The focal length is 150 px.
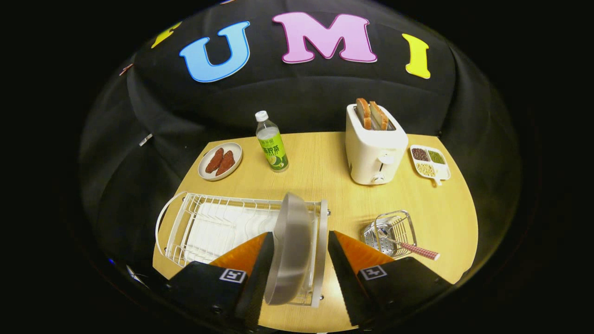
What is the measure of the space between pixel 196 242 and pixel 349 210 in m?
0.425

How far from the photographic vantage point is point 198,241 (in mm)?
302

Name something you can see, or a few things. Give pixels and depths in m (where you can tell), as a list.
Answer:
- spoon [411, 247]: 0.167 m
- plate [289, 247]
- dish rack [208, 222]: 0.345 m
- basket [389, 232]: 0.278 m

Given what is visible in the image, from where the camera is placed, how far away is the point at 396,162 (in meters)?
0.301

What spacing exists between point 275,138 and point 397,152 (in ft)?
0.957

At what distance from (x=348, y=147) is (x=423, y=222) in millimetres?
335

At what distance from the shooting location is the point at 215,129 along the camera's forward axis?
64.9cm

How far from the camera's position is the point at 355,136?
321 millimetres

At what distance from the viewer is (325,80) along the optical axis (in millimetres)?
451

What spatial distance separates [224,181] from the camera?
1.542 ft

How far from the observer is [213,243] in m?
0.303

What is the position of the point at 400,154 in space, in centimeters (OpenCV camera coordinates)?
(22.0, -4.7, 28.3)

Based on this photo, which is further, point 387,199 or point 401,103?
point 401,103

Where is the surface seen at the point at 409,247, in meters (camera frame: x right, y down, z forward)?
(0.178, 0.141, 0.171)

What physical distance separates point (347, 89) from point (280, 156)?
0.391m

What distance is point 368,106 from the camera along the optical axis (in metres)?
0.293

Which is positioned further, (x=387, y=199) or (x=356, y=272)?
(x=387, y=199)

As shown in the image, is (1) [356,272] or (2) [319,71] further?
(2) [319,71]
